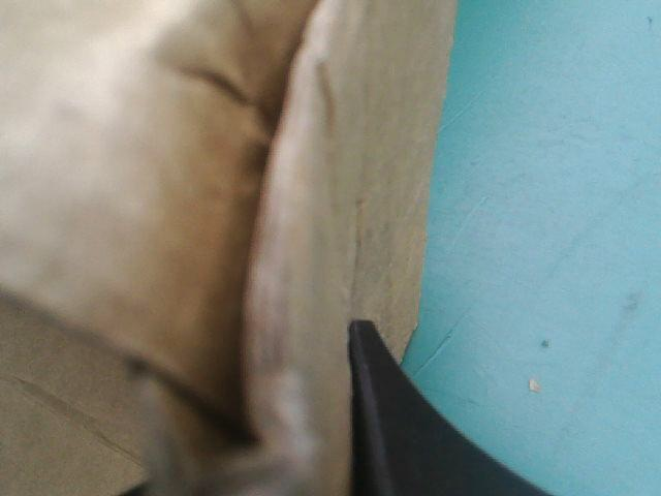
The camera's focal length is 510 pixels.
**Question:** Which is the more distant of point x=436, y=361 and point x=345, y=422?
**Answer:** Point x=436, y=361

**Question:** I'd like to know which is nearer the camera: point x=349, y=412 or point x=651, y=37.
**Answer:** Point x=349, y=412

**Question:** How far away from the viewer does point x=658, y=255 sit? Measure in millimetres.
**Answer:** 202 mm

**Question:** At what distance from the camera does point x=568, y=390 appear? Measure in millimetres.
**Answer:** 193 mm

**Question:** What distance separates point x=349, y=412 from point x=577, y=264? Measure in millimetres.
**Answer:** 158 mm

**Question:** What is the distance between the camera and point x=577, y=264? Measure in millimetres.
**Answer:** 209 mm

